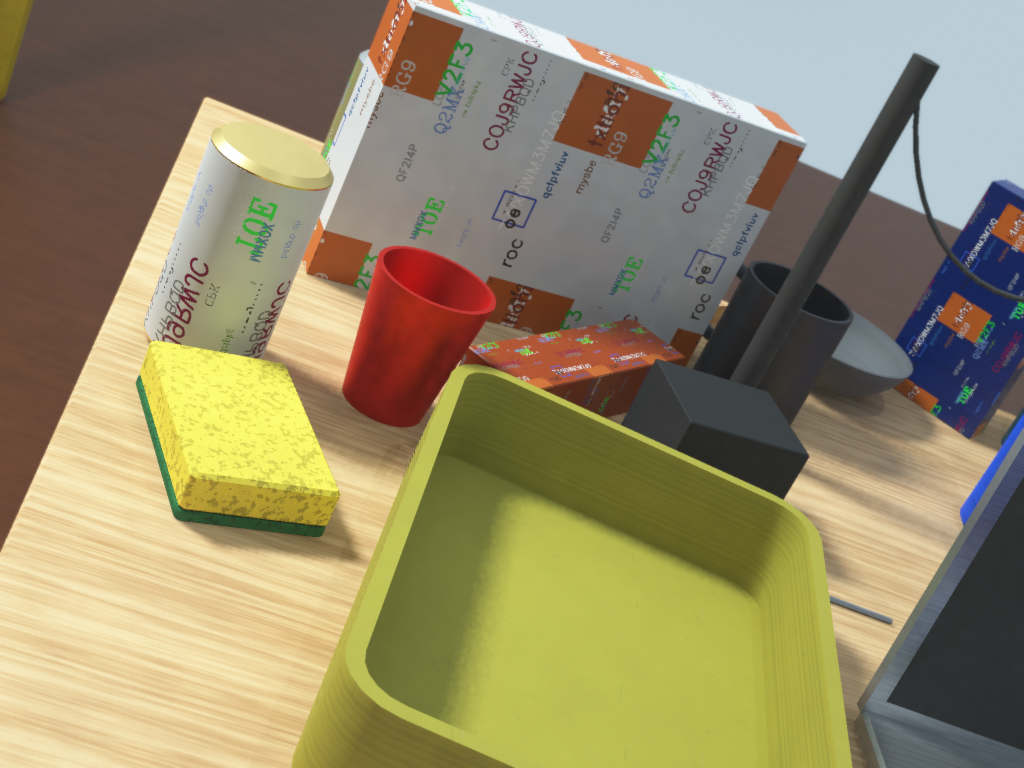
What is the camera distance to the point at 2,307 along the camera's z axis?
7.943 ft

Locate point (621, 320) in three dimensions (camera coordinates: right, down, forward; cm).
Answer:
(7.5, -4.4, 105.0)

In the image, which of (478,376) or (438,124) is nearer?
(478,376)

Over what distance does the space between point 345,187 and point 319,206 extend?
16.1 cm

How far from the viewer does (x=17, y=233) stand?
104.28 inches

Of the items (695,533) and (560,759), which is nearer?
(560,759)

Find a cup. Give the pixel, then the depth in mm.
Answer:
(413, 333), 810 mm

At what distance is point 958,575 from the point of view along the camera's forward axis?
0.747 m

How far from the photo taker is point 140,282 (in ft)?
2.839

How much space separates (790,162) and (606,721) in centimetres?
46.7

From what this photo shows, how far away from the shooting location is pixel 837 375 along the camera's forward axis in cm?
113.6

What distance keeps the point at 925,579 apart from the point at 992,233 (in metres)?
0.347

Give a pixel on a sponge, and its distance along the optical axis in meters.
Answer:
(234, 441), 0.712 meters

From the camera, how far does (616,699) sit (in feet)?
2.319

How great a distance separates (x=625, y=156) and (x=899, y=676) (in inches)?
15.06

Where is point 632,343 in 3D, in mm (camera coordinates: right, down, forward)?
(78, -26, 990)

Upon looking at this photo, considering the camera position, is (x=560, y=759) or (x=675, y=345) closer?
(x=560, y=759)

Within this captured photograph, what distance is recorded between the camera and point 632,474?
83.1 centimetres

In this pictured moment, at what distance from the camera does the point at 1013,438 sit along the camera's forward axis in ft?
3.387
